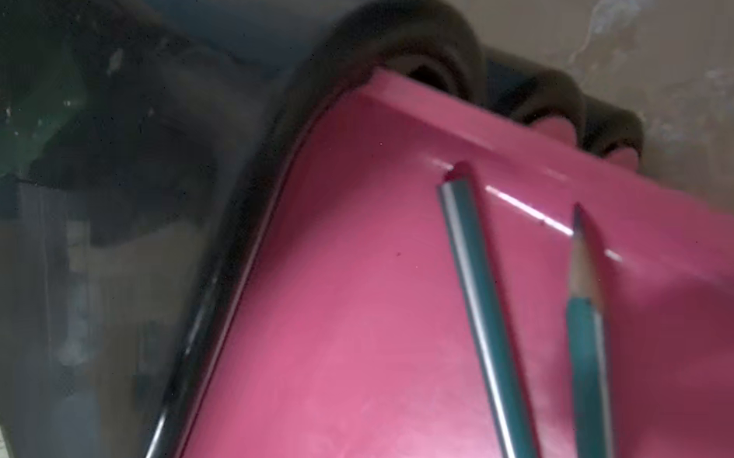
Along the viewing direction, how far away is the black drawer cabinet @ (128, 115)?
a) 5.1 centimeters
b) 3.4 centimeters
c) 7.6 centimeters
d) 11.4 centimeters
d
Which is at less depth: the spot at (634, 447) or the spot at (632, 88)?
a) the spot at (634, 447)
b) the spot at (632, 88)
a
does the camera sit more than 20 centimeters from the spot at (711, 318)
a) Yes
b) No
b
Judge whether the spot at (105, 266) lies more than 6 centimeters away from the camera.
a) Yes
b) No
a
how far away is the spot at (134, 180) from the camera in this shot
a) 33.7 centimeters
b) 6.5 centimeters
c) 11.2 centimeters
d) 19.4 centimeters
c
